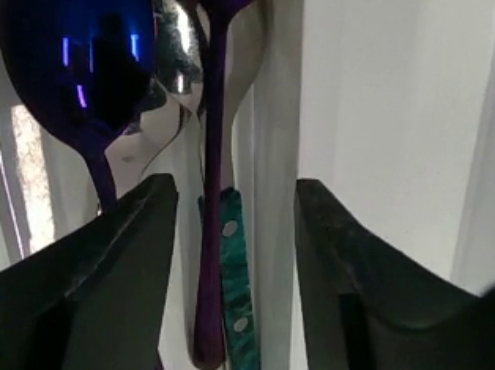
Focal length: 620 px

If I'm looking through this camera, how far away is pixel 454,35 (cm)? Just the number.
21.0
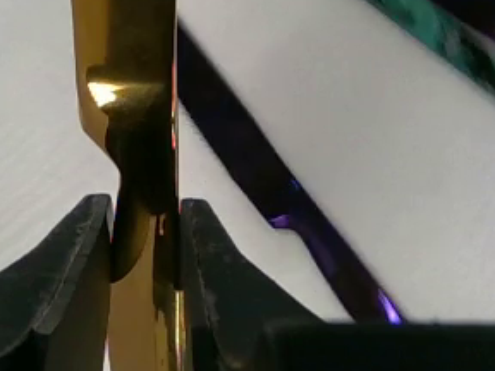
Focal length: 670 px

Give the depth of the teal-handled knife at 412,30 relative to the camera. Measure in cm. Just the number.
23.7
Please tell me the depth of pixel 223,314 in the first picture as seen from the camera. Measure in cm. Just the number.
22.4
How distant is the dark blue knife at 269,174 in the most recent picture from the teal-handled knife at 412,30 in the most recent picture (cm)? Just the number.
7.1
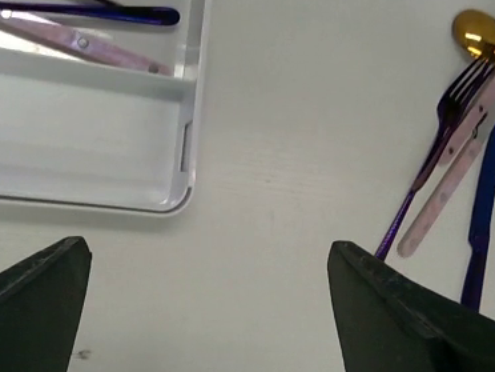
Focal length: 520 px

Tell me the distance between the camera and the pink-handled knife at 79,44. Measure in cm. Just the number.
31.8
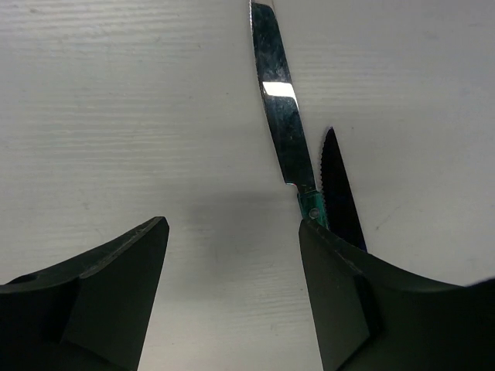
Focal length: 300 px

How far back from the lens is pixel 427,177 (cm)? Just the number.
18.4
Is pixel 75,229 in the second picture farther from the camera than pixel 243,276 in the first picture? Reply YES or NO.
NO
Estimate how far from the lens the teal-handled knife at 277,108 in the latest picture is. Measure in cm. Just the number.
16.2
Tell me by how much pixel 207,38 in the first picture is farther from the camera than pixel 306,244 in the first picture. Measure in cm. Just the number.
4.1
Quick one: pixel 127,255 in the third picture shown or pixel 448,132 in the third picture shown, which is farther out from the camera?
pixel 448,132 in the third picture shown
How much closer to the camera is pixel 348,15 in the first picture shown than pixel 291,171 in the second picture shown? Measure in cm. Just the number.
5.9
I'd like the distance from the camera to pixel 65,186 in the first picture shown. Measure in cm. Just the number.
18.2
